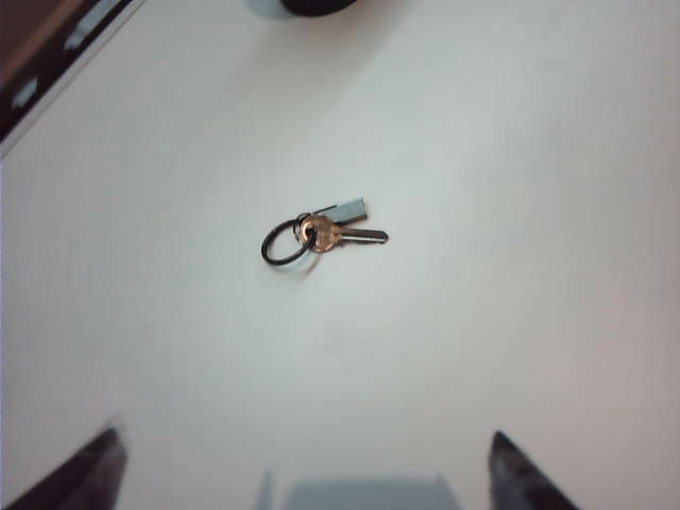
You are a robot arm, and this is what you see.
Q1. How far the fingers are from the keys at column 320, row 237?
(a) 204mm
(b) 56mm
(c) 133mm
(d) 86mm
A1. a

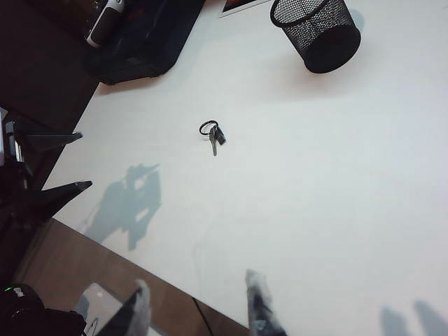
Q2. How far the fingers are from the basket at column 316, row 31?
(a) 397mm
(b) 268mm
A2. a

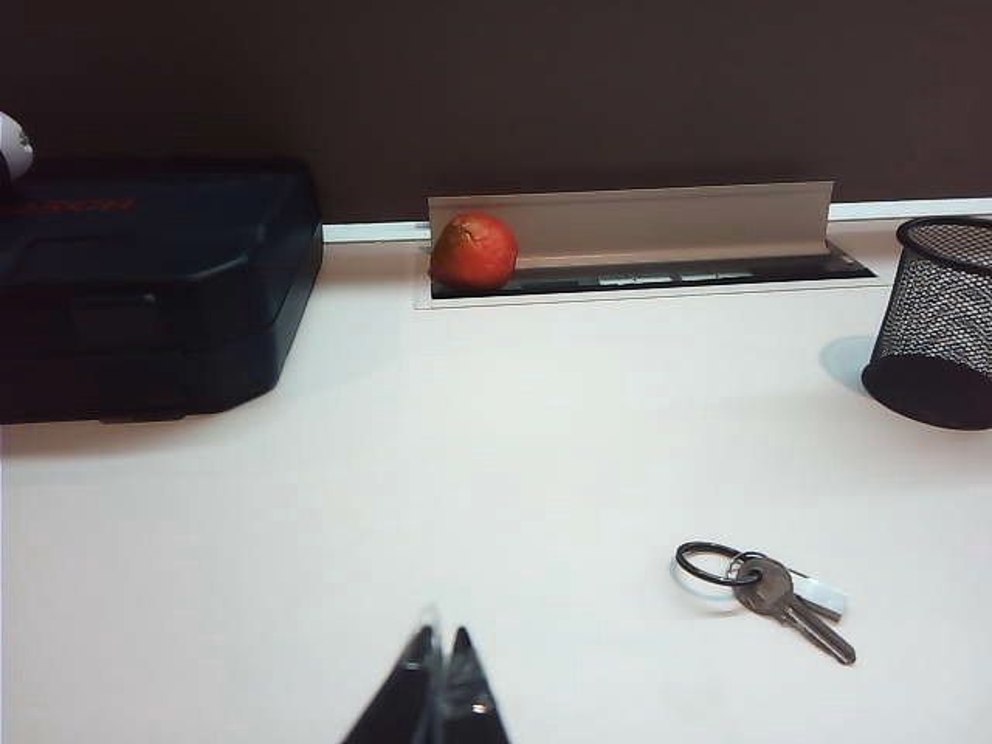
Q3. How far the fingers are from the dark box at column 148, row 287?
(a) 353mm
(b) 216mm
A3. a

